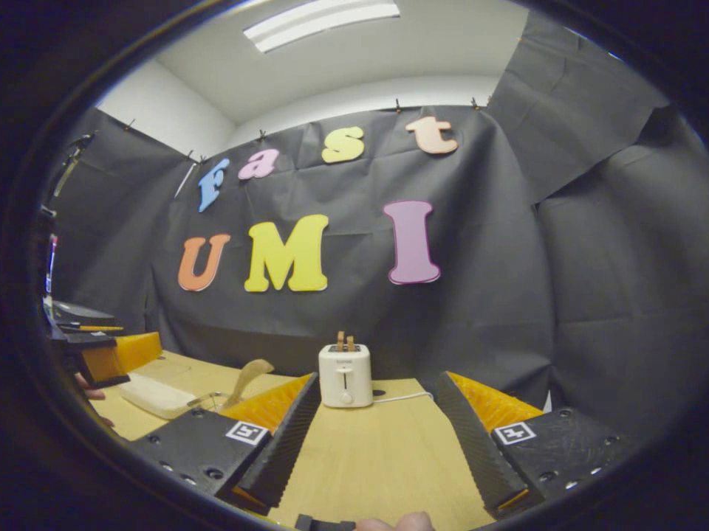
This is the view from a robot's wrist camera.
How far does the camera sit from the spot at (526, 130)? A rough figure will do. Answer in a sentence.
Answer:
From the viewpoint of this photo, the spot at (526, 130) is 58cm away.
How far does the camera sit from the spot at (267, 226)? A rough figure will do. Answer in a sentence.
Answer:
From the viewpoint of this photo, the spot at (267, 226) is 90cm away.
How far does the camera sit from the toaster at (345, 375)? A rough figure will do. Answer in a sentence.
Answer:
From the viewpoint of this photo, the toaster at (345, 375) is 49cm away.
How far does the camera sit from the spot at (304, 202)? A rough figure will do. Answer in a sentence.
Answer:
From the viewpoint of this photo, the spot at (304, 202) is 90cm away.
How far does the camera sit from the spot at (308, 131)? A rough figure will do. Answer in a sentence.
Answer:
From the viewpoint of this photo, the spot at (308, 131) is 103cm away.
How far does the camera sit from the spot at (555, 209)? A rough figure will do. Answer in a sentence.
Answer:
From the viewpoint of this photo, the spot at (555, 209) is 52cm away.
